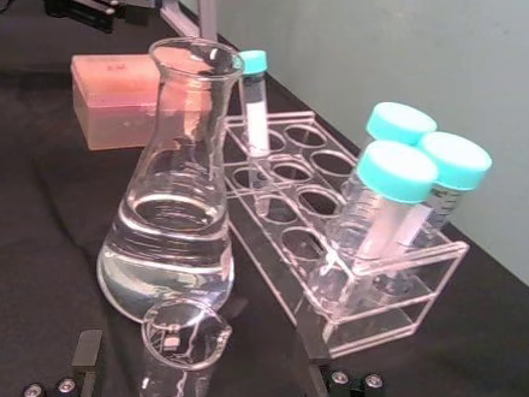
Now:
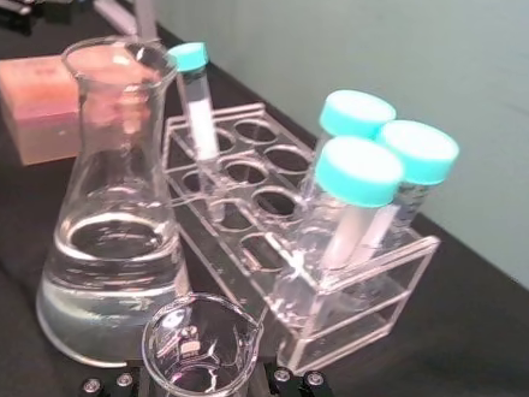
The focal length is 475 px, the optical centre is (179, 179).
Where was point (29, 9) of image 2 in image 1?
[113, 10]
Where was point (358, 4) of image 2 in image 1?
[417, 28]
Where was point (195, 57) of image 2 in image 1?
[258, 62]
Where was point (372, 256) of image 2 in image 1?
[403, 252]
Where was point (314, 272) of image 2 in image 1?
[348, 260]
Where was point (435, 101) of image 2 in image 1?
[488, 130]
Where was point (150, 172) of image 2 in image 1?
[209, 159]
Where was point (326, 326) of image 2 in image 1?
[354, 313]
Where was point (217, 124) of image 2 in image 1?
[270, 126]
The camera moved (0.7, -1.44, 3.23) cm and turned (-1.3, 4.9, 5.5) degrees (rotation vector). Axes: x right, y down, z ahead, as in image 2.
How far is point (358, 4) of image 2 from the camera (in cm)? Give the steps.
Same point in image 1: (417, 28)
Lens distortion: small
With the camera's turn undone = (417, 28) rotated by (1.3, -4.9, -5.5) degrees = (354, 2)
Parallax in x = 354 - 358 = -4 px, too small to triangulate
Depth ≈ 80.3 cm
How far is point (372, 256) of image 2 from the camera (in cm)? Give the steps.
Same point in image 1: (403, 252)
Lens distortion: small
With the camera's turn undone = (403, 252) rotated by (1.3, -4.9, -5.5) degrees = (360, 220)
Parallax in y = 220 - 256 = -36 px
Pixels from centre = 220 - 179 = 41 px
Depth = (focal length · move down - pixels from centre · move ahead) / parallax = (475 · (-1.44) - 41 · 3.23) / (-36) = (-684 - 132.43) / (-36) = -816.43 / (-36) = 22.7 cm
